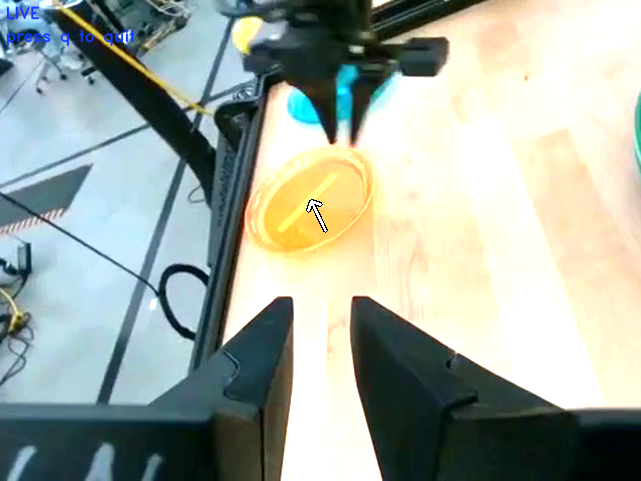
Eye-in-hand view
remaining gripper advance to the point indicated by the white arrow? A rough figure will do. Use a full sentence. Only counting the approach direction, the point indicated by the white arrow is forward of the fingertip plane by 391 mm.
